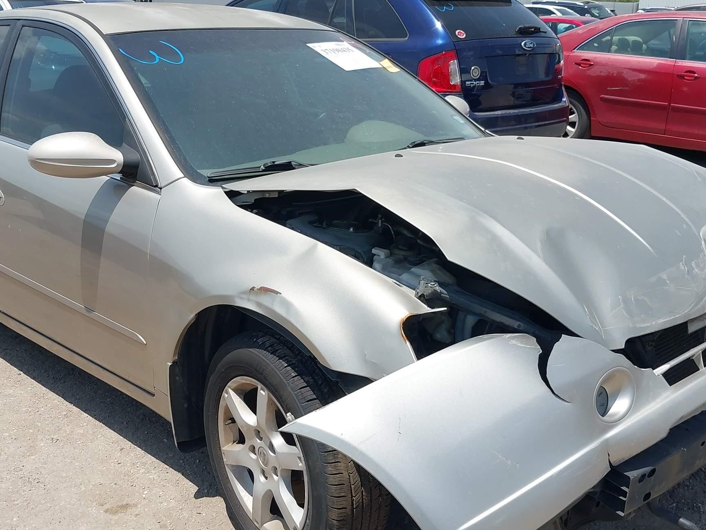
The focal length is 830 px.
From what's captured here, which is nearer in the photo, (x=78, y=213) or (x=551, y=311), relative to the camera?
(x=551, y=311)

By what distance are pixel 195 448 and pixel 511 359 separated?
4.36ft

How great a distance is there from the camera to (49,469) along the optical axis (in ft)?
10.8

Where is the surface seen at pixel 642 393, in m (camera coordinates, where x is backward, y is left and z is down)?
(-2.28, -0.78, 0.35)

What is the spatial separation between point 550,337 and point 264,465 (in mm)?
988

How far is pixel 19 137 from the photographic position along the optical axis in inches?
139

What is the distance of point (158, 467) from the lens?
3.32 m

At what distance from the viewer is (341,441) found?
2.01 meters

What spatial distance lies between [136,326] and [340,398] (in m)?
1.04

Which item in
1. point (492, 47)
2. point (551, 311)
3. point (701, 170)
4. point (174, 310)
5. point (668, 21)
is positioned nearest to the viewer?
point (551, 311)

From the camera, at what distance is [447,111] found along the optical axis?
3888 millimetres

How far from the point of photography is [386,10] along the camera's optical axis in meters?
7.22

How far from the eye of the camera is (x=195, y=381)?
289 centimetres

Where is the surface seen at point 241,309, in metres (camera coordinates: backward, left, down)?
(-2.63, 0.36, 0.14)

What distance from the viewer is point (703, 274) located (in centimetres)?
260

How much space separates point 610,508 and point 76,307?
2098 millimetres

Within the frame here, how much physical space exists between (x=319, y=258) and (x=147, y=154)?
0.89 m

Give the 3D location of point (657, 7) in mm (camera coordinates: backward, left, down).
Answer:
(-31261, -11342, -9574)

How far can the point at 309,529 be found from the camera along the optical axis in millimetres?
2445

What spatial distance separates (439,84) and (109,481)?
442 centimetres

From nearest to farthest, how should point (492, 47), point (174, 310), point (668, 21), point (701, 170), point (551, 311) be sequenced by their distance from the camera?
point (551, 311)
point (174, 310)
point (701, 170)
point (492, 47)
point (668, 21)

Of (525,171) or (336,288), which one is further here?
(525,171)

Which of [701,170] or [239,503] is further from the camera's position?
[701,170]
